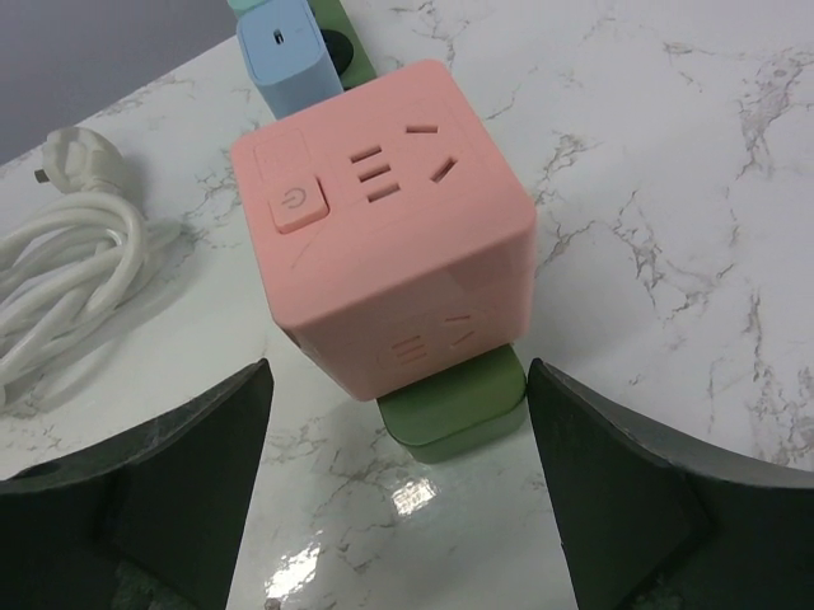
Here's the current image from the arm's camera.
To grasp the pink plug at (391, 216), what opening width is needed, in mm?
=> 58
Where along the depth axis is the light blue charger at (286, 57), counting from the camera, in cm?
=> 16.5
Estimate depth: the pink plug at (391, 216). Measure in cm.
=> 10.8
